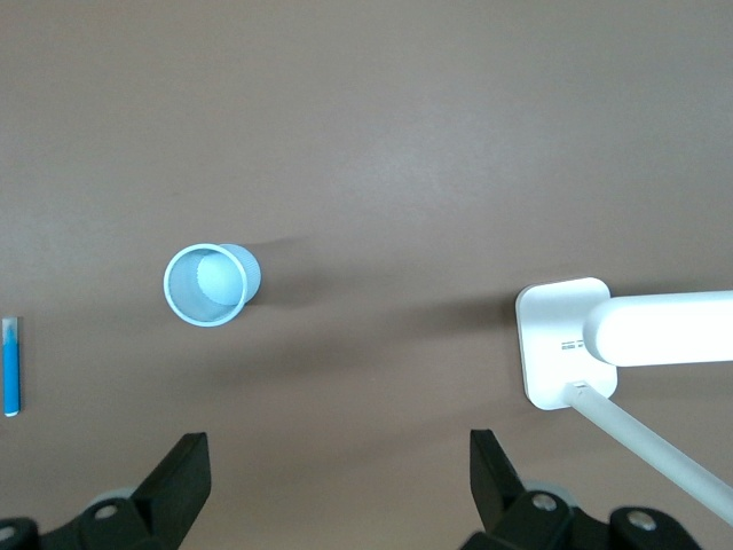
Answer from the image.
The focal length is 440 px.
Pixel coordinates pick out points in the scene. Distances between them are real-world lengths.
How much distance lies between pixel x=633, y=405 and pixel x=29, y=476, point to point?
830 mm

Are the camera and pixel x=633, y=405 less than 310 mm apart? True or false?
False

Is pixel x=669, y=487 nearer than 300 mm to the camera or not? True or false?
False

Say the depth of pixel x=201, y=61.
536 mm

How far away does pixel x=581, y=484 sit from the point where this was shot?
615 mm

